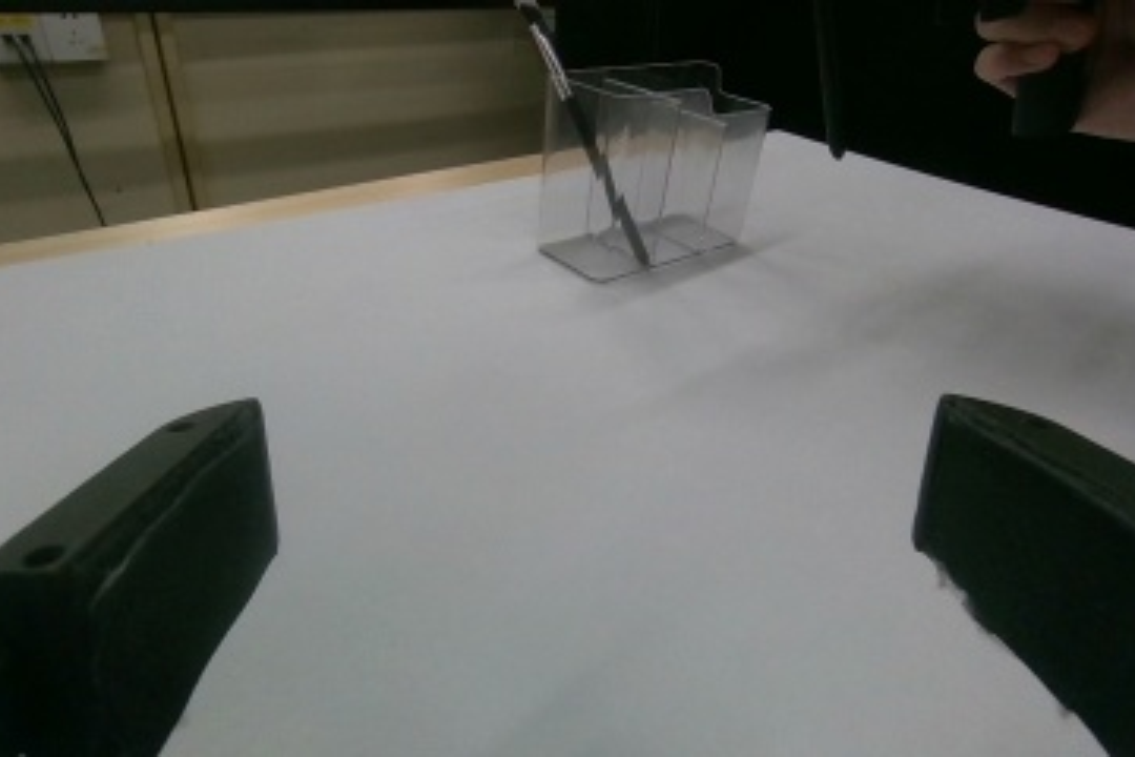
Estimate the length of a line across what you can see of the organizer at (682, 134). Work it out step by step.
Physical size ≈ 12.0 cm
Edges: (654, 64), (654, 266)
Size in the image = 266 - 64 = 202 px
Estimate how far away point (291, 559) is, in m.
0.21
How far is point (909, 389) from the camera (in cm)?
31.1
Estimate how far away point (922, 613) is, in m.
0.21
